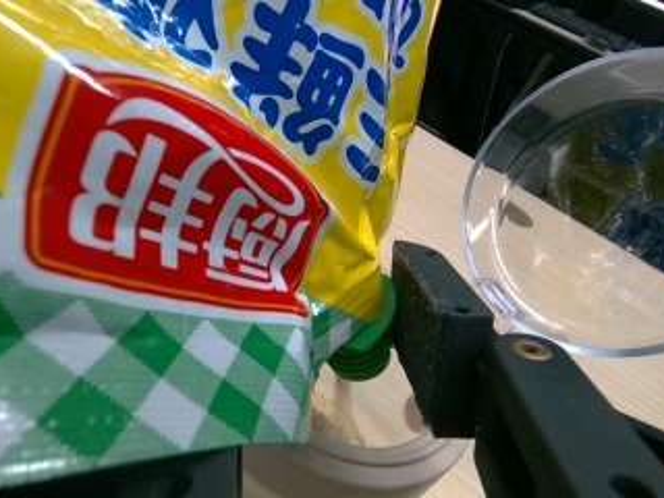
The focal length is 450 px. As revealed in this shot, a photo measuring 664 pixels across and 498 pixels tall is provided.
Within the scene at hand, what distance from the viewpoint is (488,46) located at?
67.78 inches

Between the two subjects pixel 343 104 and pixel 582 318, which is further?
pixel 582 318

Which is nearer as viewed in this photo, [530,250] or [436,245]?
[530,250]

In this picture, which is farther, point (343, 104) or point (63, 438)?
point (343, 104)

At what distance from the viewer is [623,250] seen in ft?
0.441

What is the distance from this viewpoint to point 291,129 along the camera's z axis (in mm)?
77

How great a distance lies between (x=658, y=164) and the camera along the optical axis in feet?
0.428

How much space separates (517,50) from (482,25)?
15.7 centimetres

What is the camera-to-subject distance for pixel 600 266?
138mm

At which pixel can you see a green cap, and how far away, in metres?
(364, 347), 0.096 metres

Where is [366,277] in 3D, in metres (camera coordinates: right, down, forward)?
(0.007, 0.006, 0.090)

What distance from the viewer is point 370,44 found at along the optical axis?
0.275ft

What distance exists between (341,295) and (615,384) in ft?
1.050

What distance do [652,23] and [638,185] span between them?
1.824 meters

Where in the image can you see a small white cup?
(360, 445)

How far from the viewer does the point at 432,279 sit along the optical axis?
9.2cm

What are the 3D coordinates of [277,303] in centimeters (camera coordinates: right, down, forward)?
(-0.8, 0.8, 6.9)

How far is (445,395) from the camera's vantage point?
8.2 centimetres

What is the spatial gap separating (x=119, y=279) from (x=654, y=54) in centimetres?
13.9
